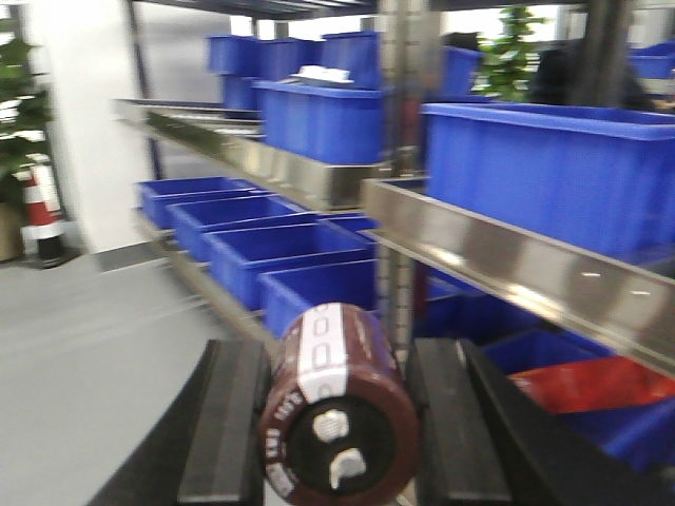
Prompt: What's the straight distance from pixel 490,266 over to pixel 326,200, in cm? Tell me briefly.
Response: Measured in 3D, the distance from pixel 490,266 to pixel 326,200 is 47.0 cm.

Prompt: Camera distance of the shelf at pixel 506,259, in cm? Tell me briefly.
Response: The estimated depth of the shelf at pixel 506,259 from the camera is 74.4 cm.

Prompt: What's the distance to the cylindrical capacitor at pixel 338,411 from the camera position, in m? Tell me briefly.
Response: From the lens, the cylindrical capacitor at pixel 338,411 is about 0.102 m away.

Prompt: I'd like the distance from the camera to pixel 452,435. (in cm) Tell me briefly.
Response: The distance between the lens and pixel 452,435 is 8.9 cm.

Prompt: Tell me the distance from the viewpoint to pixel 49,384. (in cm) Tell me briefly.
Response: In this image, the depth of pixel 49,384 is roughly 185.1 cm.

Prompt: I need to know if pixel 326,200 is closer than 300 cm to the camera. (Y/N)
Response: Y

